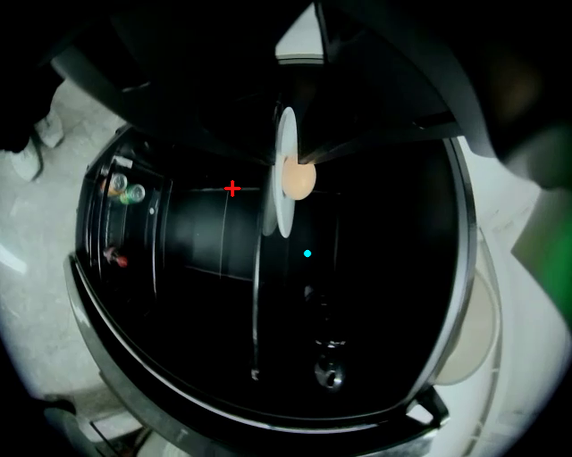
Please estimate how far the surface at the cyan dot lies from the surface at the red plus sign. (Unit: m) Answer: 0.305
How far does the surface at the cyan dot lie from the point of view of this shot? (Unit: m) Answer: 0.356
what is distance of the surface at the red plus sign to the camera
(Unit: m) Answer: 0.409
